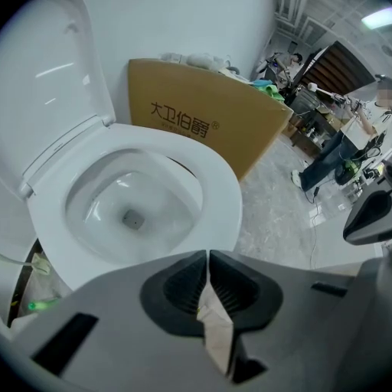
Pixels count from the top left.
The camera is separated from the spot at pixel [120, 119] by 22 inches.
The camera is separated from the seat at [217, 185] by 6 inches.
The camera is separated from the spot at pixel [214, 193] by 6 inches.
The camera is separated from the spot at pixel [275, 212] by 33 inches.
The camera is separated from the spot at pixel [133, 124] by 25 inches.
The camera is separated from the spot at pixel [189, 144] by 8 inches.
